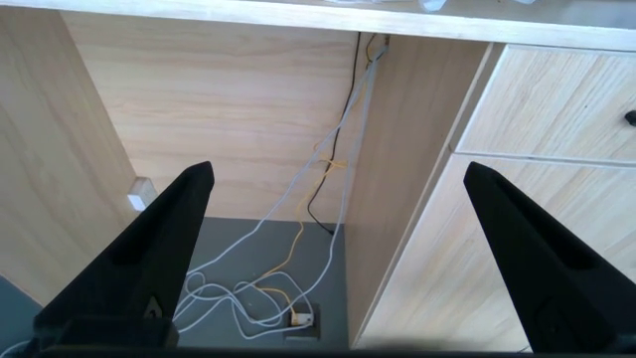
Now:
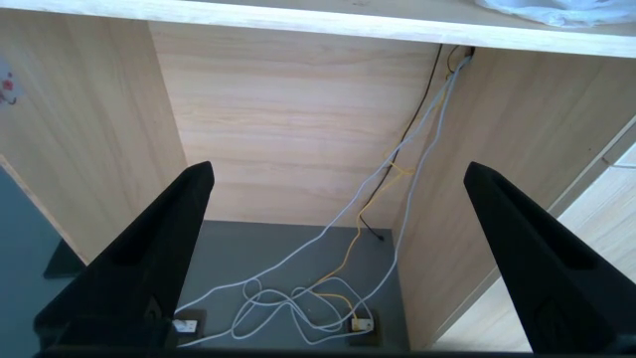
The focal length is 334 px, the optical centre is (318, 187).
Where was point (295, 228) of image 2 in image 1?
[246, 222]
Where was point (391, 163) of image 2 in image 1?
[330, 156]
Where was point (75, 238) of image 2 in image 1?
out of view
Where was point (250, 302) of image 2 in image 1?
[191, 296]
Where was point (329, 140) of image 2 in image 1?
[264, 133]
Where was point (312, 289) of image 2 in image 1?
[255, 284]
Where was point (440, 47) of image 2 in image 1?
[359, 35]
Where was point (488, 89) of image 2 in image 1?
[394, 77]
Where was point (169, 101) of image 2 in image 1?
[97, 94]
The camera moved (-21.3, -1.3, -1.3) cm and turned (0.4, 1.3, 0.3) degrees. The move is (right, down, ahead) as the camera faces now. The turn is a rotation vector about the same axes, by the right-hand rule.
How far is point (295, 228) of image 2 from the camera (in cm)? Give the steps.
Match in image 1: (246, 222)
Lens distortion: small
Corrected for the turn = (246, 222) rotated by (-0.4, -1.3, -0.3) degrees = (238, 225)
Disparity in x = 238 - 295 = -57 px
Pixels from centre = 238 - 318 = -80 px
Depth = (focal length * move right - pixels from centre * move ahead) / disparity = (334 * (-21.3) - (-80) * (-1.3)) / (-57) = (-7114.2 - 104) / (-57) = -7218.2 / (-57) = 126.6 cm
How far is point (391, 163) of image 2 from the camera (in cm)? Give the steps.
Match in image 1: (330, 156)
Lens distortion: small
Corrected for the turn = (330, 156) rotated by (-0.4, -1.3, -0.3) degrees = (322, 158)
Disparity in x = 322 - 391 = -69 px
Pixels from centre = 322 - 318 = 4 px
Depth = (focal length * move right - pixels from centre * move ahead) / disparity = (334 * (-21.3) - 4 * (-1.3)) / (-69) = (-7114.2 - (-5.2)) / (-69) = -7109 / (-69) = 103.0 cm
